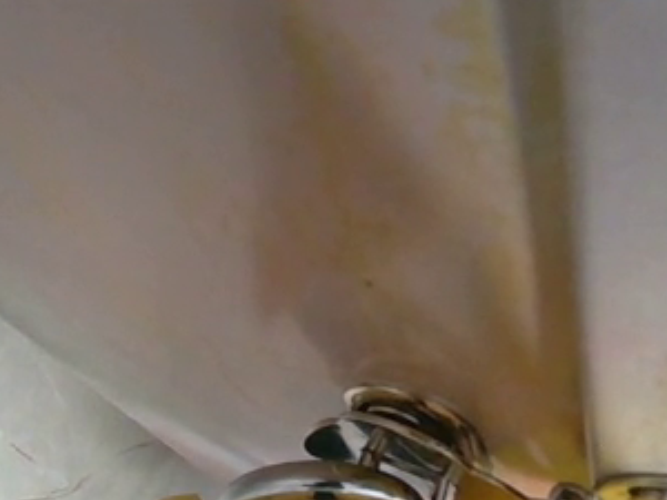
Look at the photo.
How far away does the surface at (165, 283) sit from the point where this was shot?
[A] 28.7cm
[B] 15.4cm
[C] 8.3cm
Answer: C
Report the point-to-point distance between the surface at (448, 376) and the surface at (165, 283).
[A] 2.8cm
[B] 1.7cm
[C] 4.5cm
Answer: A
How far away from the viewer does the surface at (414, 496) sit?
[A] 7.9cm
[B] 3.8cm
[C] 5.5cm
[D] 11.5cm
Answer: A
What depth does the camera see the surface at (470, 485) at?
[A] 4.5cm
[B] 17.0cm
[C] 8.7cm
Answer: C
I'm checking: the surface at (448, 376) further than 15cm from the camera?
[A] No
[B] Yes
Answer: A
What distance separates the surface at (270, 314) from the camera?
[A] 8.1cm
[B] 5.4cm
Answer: A
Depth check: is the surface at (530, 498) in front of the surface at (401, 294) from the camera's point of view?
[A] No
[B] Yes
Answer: A
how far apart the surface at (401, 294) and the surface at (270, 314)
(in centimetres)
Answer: 1.5cm.
